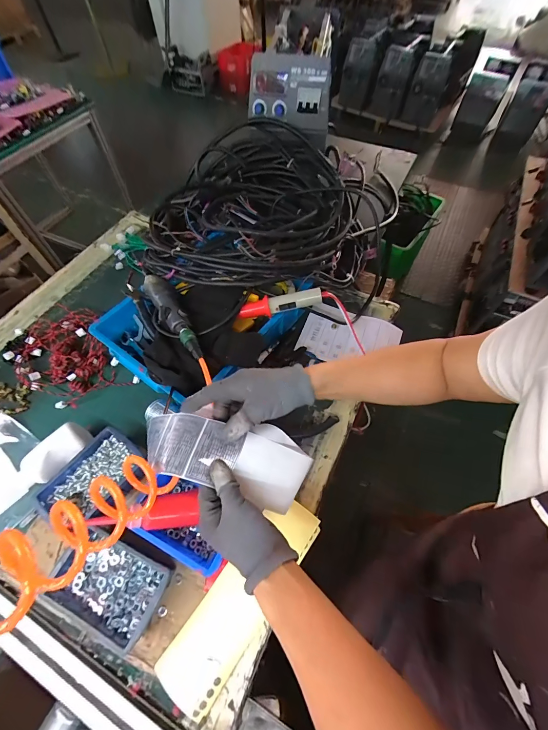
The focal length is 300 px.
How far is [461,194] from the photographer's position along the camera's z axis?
222.6 centimetres

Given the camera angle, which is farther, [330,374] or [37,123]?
[37,123]

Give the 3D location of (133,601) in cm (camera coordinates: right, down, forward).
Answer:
(-18.4, 31.1, 40.0)

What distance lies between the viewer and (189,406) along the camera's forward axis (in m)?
0.378

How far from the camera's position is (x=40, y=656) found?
1.346ft

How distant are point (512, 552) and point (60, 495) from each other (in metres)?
0.557

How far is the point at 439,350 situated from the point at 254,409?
25.7cm

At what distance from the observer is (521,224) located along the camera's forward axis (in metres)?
1.279

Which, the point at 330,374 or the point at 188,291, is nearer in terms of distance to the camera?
the point at 330,374

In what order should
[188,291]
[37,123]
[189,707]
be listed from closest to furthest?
[189,707], [188,291], [37,123]

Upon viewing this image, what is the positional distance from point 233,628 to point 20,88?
2134 mm

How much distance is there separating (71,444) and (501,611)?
1.849 feet

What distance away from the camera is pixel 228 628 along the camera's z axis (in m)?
0.408

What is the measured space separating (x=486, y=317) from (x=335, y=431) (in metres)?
1.205

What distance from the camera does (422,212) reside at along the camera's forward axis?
5.088 feet

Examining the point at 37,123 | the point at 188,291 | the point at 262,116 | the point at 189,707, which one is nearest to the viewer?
the point at 189,707

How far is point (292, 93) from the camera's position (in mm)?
711

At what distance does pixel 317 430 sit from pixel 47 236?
207.4cm

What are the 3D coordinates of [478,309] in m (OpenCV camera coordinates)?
(1.005, -0.270, 1.492)

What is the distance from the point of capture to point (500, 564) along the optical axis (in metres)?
0.228

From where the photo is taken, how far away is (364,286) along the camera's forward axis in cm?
124.8

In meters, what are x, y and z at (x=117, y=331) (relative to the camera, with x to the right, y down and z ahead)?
(-0.312, -0.066, 0.608)
